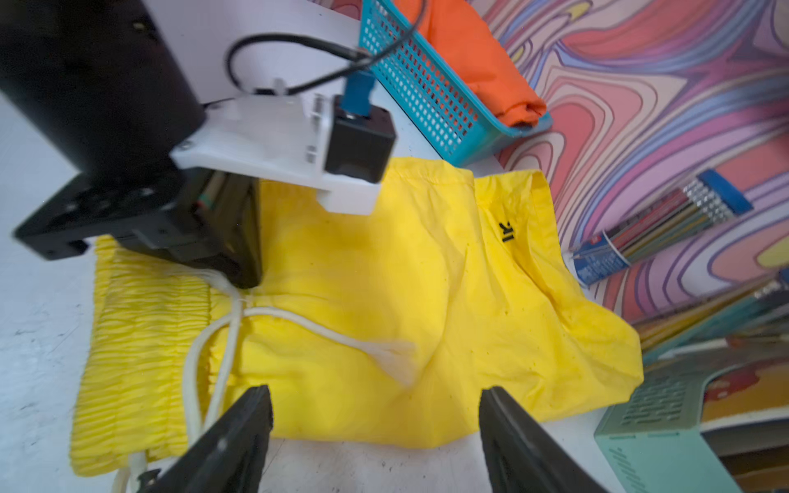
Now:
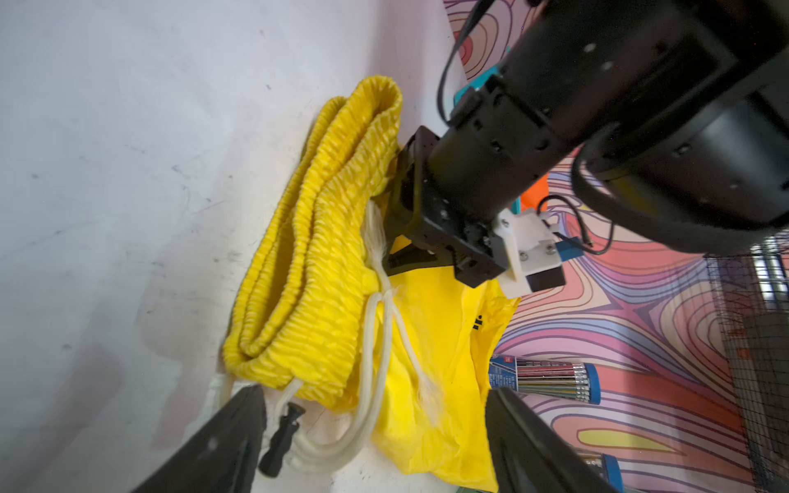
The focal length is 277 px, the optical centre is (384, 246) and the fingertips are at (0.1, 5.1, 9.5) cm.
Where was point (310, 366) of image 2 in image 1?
[137, 435]
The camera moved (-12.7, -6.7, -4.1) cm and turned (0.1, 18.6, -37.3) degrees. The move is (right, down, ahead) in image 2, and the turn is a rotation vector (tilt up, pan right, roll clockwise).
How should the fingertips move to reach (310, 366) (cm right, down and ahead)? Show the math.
In image 1: (137, 435)
Lens distortion: small
With the camera's turn undone = (137, 435) rotated by (-0.1, -18.6, 37.3) degrees = (-232, 207)
Disparity in x = -232 - 310 = -542 px
Pixels from centre = -232 - 384 = -616 px
Depth = (focal length · move right - pixels from centre · move ahead) / disparity = (277 · (-12.7) - (-616) · (-4.1)) / (-542) = (-3517.9 - 2525.6) / (-542) = -6043.5 / (-542) = 11.2 cm
Right of the camera ≈ -3.0 cm
Down from the camera ≈ 4.5 cm
Offset = (right, down, depth) - fingertips = (-3.0, 4.5, 11.2) - (0.1, 5.1, 9.5) = (-3.1, -0.6, 1.7) cm
Is that point where the fingertips would close? no
